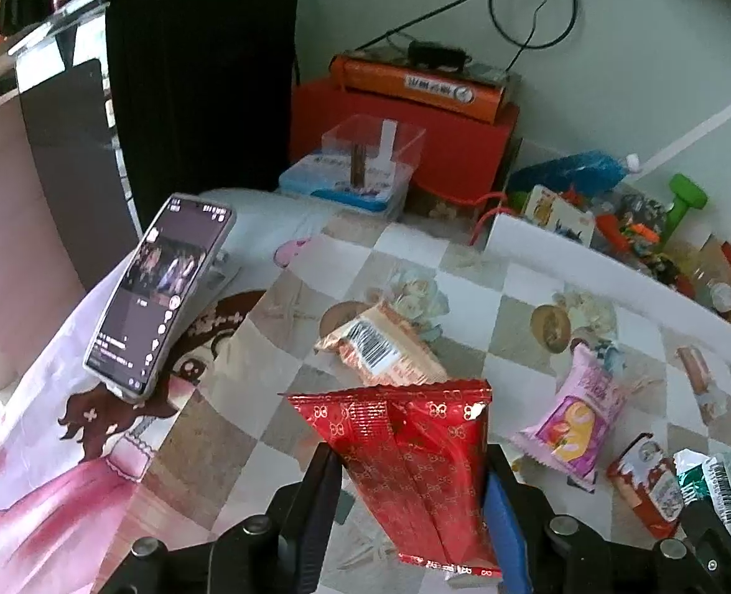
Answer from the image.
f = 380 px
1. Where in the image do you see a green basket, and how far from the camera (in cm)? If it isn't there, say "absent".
absent
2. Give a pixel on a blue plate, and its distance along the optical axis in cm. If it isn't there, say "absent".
absent
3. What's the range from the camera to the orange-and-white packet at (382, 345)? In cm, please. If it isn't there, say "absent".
23.6
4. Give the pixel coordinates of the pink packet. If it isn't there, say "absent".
(575, 419)
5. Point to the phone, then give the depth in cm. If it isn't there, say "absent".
(158, 296), 25.7 cm
